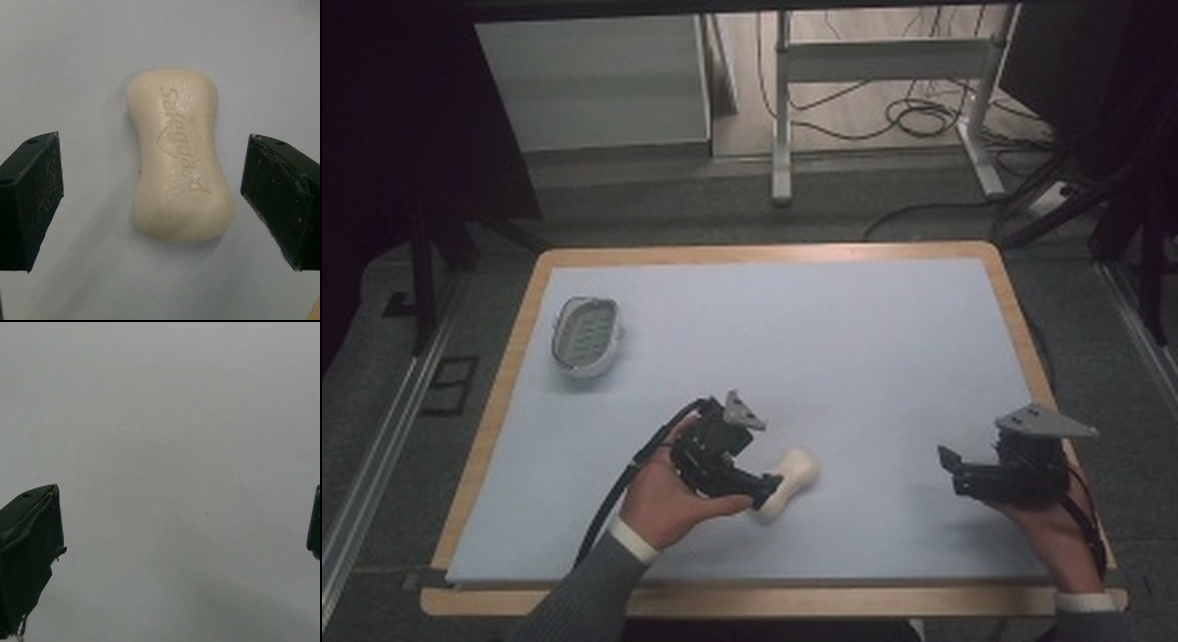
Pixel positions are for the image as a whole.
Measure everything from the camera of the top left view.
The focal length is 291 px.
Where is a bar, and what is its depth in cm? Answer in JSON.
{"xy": [179, 155], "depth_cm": 14.1}
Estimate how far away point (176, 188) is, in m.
0.136
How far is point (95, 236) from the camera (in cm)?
15.9
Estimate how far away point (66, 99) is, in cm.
18.0
